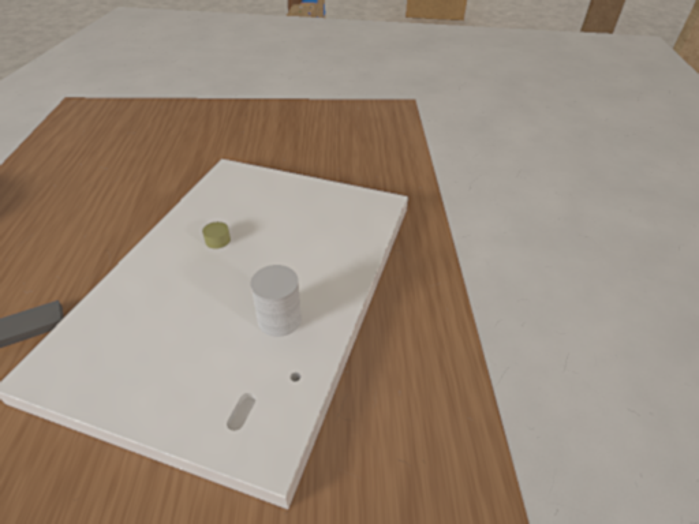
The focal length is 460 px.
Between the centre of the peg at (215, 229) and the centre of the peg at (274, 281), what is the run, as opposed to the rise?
around 7.9 cm
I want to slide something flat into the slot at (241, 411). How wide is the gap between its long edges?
around 0.8 cm
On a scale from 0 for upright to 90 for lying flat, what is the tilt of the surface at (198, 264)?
around 90°
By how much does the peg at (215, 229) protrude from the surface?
around 0.9 cm
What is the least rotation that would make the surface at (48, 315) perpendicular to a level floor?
around 89°
